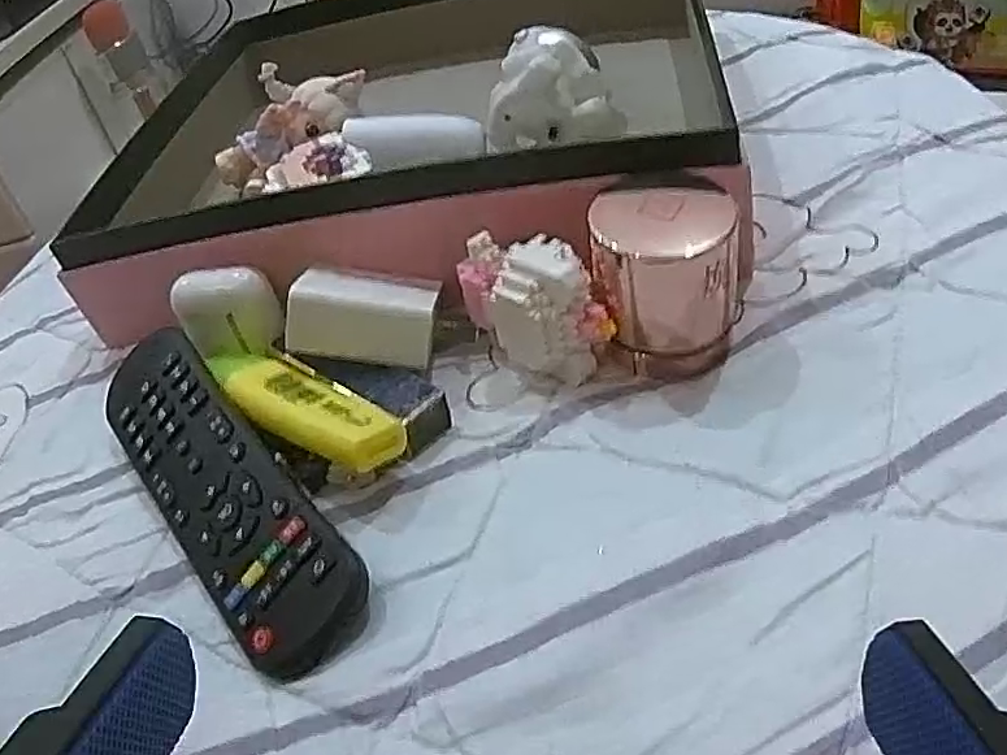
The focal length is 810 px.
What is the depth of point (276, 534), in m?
0.222
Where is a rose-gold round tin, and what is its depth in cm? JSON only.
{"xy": [665, 282], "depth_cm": 22.8}
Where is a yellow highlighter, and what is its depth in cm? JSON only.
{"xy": [312, 404], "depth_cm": 24.8}
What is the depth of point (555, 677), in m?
0.191
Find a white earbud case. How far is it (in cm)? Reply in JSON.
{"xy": [228, 306], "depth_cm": 28.3}
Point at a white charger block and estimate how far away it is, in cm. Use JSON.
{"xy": [360, 316], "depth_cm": 25.9}
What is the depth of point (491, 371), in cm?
27.2
